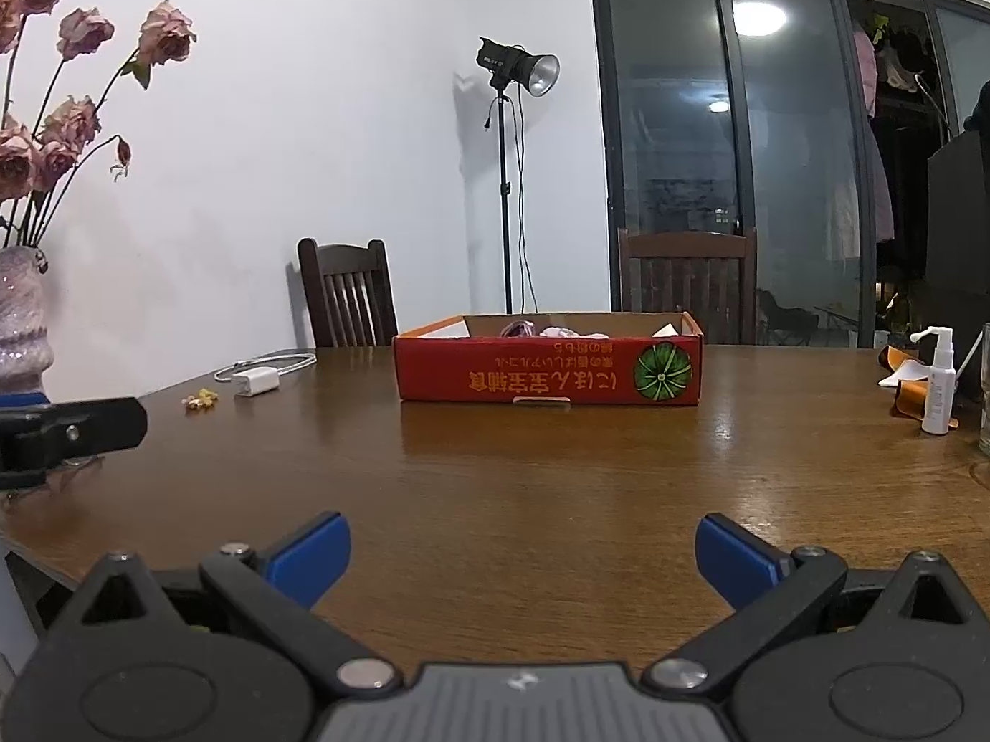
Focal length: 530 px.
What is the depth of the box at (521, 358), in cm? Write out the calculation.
Physical size: about 32.3 cm
Opposite edges: (394, 358), (701, 358)
Size in the image = 701 - 394 = 307 px
Depth = focal length * physical size / size in the image = 530 * 32.3 / 307 = 55.8 cm
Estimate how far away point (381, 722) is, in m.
0.047
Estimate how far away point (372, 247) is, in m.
1.398
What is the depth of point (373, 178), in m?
1.428
